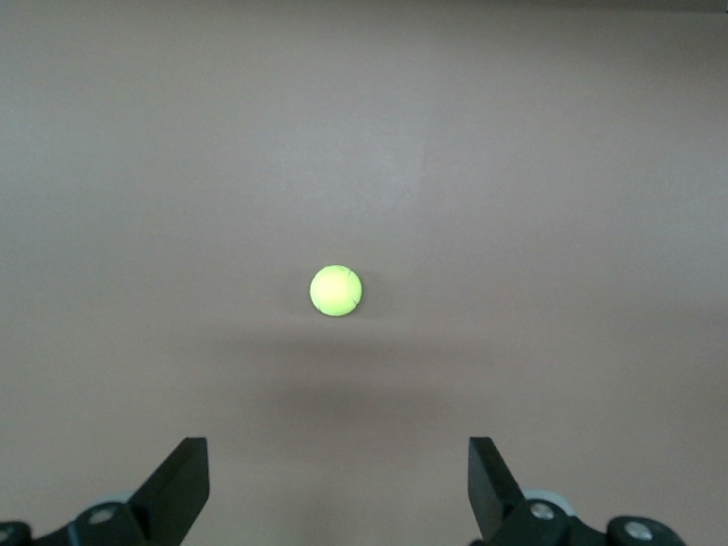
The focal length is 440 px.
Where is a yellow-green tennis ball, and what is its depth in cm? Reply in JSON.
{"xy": [334, 284], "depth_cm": 55.5}
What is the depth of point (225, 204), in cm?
59.3
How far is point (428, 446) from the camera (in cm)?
62.4
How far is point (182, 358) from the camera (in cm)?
61.2
